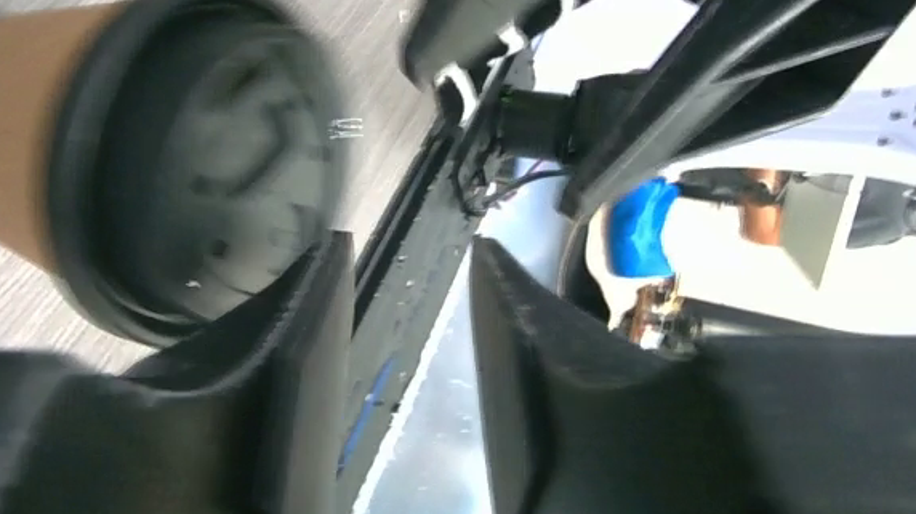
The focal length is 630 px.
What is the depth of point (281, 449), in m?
0.078
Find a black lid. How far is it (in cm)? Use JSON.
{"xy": [181, 151], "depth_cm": 12.6}
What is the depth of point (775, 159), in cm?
43.9
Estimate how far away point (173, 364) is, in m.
0.072
